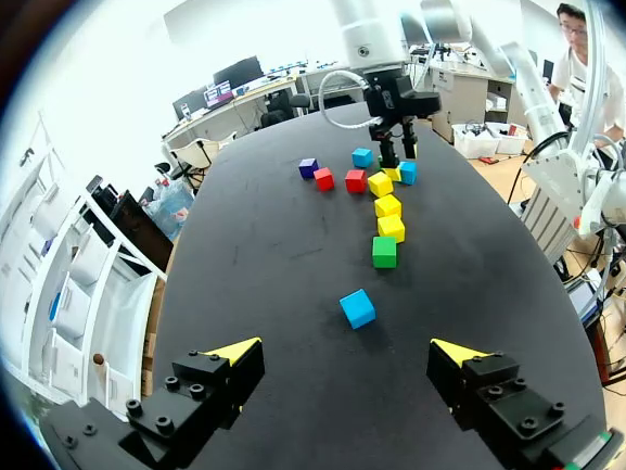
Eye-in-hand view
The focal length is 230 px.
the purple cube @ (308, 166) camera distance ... 43.9 centimeters
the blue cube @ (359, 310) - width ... 3.1 centimeters
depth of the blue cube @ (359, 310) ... 24.6 centimeters
